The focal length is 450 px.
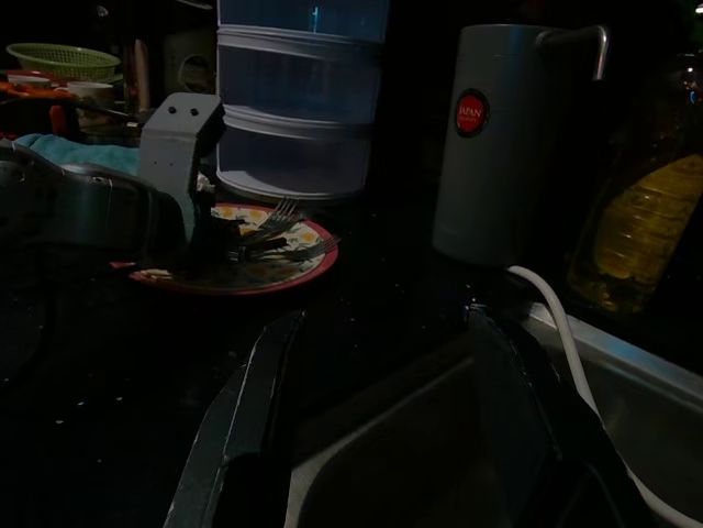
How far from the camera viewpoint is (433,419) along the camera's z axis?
0.363 metres

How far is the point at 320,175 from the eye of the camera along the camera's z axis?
60.2 centimetres

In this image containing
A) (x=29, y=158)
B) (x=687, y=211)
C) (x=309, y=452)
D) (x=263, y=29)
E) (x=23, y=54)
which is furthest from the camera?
(x=23, y=54)

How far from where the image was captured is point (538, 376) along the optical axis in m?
0.079

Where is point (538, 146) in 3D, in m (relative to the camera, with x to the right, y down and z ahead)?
(0.182, -0.102, 0.431)

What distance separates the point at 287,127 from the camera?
561 millimetres

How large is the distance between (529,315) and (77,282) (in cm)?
42.2

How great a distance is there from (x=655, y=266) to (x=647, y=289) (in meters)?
0.023

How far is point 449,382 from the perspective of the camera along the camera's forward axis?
36.8cm

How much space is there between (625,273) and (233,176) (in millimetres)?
477

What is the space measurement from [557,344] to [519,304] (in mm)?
52

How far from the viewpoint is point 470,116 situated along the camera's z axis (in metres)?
0.442

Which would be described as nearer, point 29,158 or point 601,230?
point 29,158

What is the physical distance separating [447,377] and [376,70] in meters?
0.409

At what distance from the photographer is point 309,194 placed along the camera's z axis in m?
0.589

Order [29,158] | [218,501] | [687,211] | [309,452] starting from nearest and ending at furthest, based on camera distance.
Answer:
[218,501] → [29,158] → [309,452] → [687,211]

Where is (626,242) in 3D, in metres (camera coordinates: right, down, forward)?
(0.267, -0.009, 0.428)

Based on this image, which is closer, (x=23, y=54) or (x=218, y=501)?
(x=218, y=501)

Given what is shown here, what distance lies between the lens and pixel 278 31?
0.518 metres

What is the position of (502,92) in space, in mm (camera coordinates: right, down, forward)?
(142, -150, 418)

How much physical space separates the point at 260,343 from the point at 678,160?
435mm

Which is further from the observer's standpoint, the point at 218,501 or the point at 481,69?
the point at 481,69

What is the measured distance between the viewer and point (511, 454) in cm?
7.9
